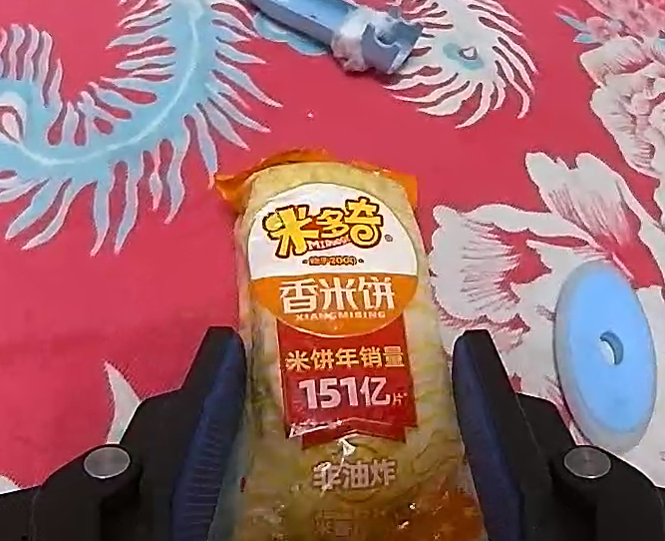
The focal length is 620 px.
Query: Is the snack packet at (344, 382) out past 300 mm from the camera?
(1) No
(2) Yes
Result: 1
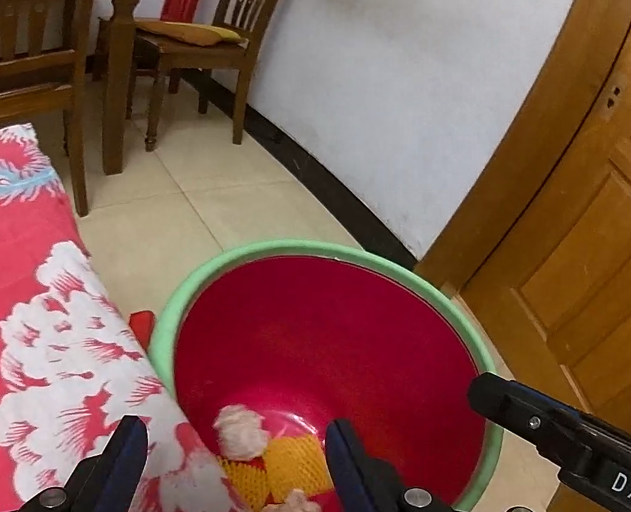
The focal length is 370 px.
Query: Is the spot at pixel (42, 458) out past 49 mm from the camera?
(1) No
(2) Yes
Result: 2
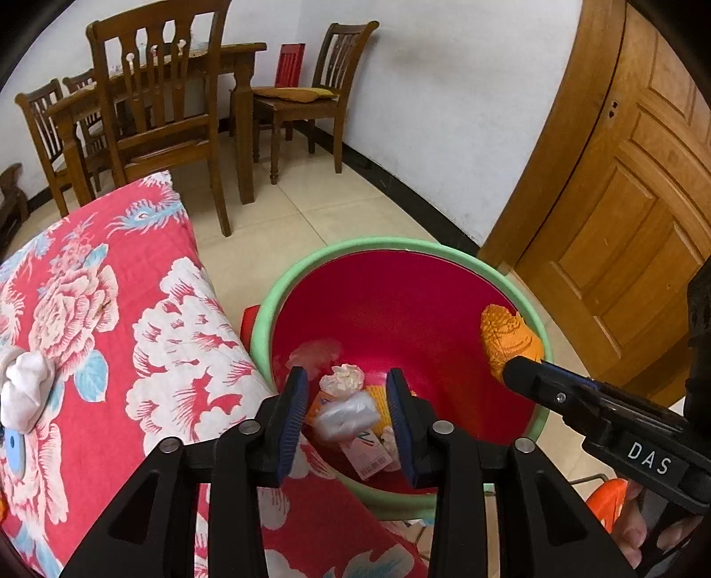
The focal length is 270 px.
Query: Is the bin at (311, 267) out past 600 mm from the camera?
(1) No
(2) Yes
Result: 1
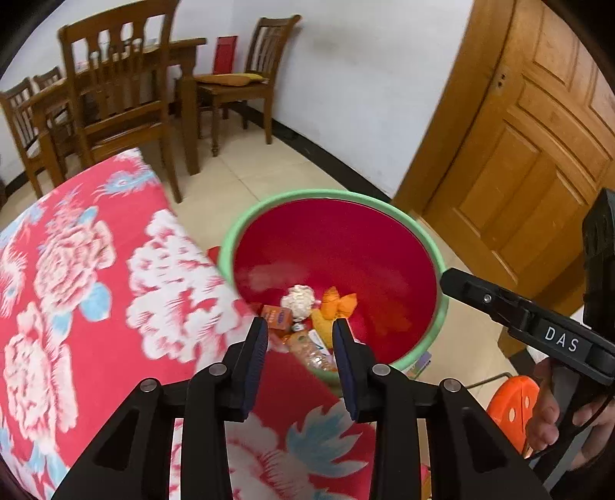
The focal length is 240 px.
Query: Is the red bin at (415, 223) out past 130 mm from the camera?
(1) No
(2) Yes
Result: 2
